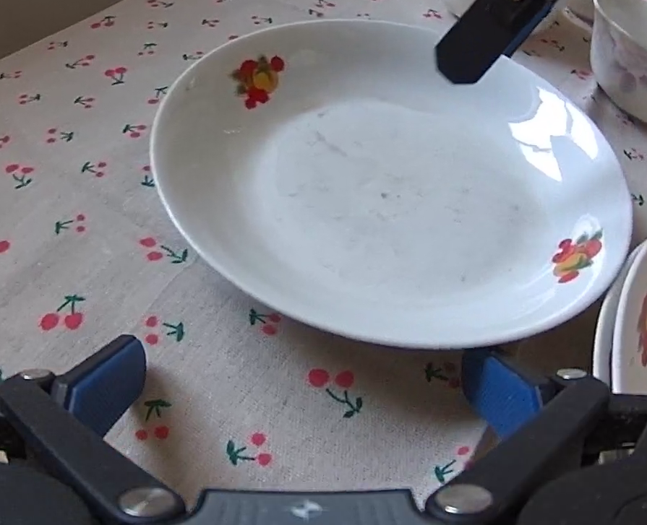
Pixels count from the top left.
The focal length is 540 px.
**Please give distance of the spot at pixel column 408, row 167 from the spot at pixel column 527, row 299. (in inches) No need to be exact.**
3 in

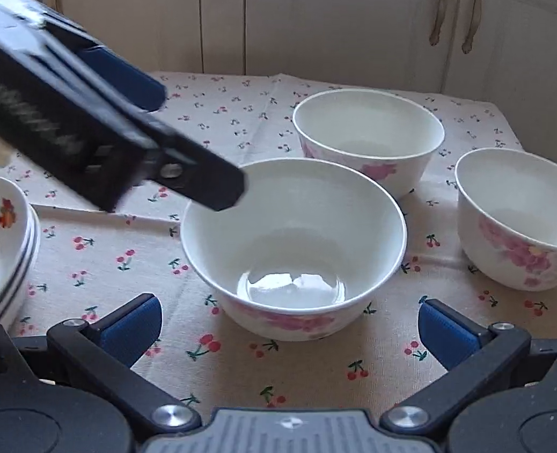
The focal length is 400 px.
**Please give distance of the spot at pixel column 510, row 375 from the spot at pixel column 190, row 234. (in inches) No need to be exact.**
6 in

